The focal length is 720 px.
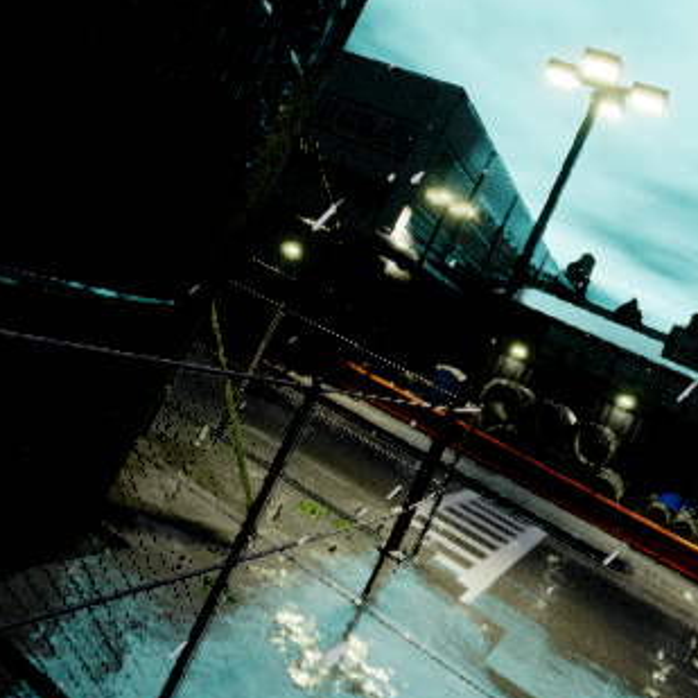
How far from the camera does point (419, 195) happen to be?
33.3m

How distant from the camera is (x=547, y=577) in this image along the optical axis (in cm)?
1879

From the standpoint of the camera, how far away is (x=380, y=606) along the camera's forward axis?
37.9 ft

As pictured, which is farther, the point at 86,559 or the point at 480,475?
the point at 480,475

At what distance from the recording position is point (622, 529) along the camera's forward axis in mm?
28548

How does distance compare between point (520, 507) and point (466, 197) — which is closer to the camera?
point (520, 507)

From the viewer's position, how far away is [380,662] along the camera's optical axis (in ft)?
31.0

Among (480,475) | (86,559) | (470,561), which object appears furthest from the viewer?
(480,475)

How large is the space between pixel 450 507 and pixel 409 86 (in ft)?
68.8

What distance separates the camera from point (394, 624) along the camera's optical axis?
10663mm

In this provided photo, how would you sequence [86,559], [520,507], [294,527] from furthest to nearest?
[520,507], [294,527], [86,559]

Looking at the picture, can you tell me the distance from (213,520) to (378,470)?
10.6 m

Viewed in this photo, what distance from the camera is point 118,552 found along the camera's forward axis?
898 centimetres

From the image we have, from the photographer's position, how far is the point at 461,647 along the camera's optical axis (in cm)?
1158

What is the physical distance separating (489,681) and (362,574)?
100 inches

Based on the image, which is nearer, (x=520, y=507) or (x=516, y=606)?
(x=516, y=606)

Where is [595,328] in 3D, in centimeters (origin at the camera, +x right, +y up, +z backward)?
(1424, 129, -4108)

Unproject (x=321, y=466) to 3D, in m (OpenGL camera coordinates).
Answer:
(-0.59, -2.77, -18.75)

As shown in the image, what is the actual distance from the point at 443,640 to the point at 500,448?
64.8ft

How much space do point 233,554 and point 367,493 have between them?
12.1 meters

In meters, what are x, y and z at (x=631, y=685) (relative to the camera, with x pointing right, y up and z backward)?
(5.14, -5.91, -13.93)

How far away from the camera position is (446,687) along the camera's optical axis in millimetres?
9638

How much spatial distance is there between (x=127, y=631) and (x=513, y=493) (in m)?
21.6
